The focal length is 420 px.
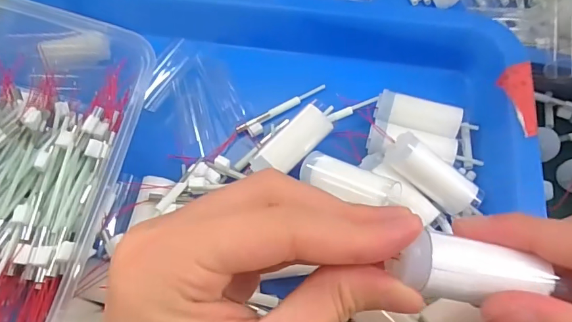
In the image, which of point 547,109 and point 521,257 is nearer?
point 521,257

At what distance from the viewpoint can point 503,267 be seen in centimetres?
13.3

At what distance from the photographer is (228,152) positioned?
255 millimetres

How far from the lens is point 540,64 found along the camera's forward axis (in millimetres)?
264

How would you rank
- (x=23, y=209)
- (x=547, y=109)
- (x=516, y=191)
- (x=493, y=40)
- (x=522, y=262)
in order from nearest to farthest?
(x=522, y=262) → (x=23, y=209) → (x=516, y=191) → (x=493, y=40) → (x=547, y=109)

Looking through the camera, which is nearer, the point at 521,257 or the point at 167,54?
the point at 521,257

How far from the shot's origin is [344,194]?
217 millimetres

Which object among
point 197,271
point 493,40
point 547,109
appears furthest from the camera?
point 547,109

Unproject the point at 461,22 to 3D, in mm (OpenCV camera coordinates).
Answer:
(110, -87, 265)

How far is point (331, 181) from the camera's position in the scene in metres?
0.222

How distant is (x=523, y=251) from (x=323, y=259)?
6.6 centimetres

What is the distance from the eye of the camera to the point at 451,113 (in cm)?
24.6

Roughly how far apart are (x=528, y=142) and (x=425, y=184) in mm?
60

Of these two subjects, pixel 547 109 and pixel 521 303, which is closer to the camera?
pixel 521 303

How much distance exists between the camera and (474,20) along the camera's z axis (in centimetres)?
26.4

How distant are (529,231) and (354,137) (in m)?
0.126

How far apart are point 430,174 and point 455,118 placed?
47 millimetres

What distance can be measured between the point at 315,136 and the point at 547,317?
0.140 metres

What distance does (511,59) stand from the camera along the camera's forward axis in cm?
25.2

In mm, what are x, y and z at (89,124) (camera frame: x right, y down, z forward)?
(-96, -18, 207)

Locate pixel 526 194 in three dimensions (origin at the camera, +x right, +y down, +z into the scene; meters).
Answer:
(0.120, 0.017, 0.212)

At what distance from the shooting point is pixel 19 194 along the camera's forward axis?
203mm

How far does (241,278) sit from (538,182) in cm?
15.8
